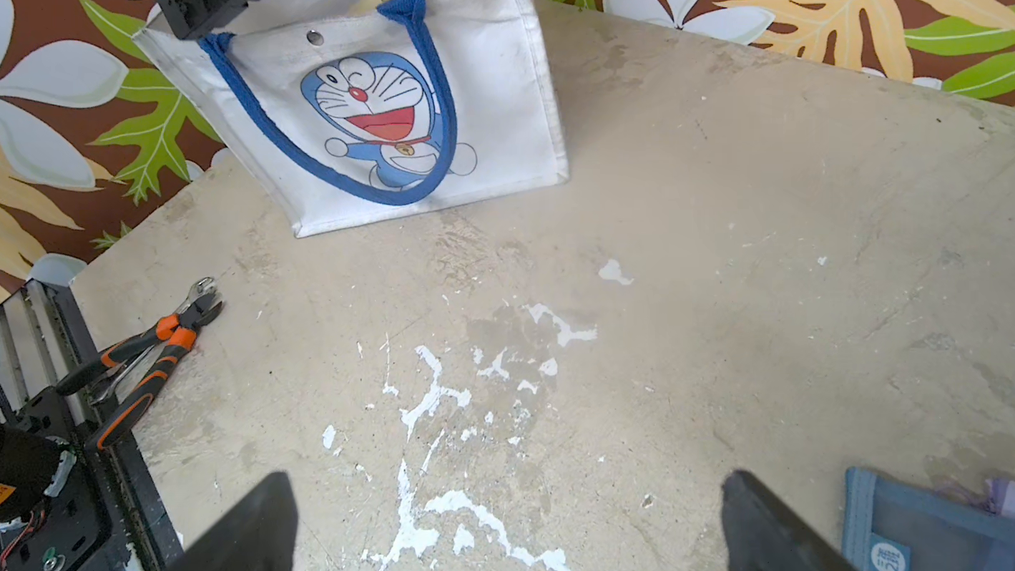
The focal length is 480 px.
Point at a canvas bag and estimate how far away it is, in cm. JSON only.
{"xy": [439, 64], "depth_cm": 36.5}
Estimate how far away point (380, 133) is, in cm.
46.0
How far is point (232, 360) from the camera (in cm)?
47.4
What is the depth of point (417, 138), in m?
0.46
